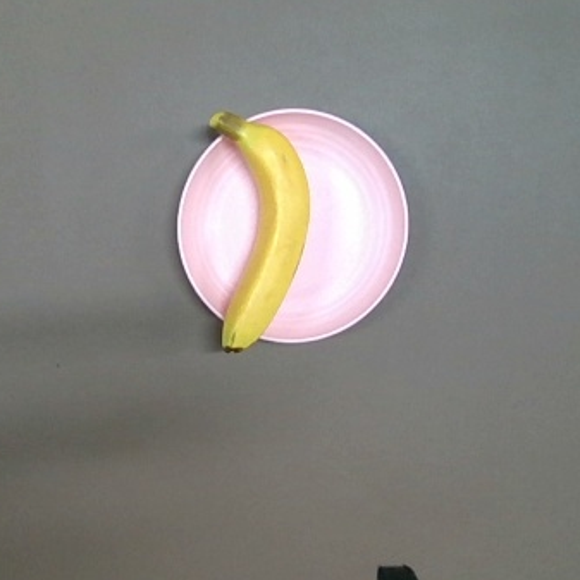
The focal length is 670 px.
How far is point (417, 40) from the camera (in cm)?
56.4
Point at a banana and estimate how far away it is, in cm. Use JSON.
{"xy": [277, 169], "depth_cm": 53.5}
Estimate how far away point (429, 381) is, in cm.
61.6
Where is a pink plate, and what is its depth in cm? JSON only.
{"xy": [357, 238], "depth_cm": 58.5}
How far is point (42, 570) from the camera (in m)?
0.645
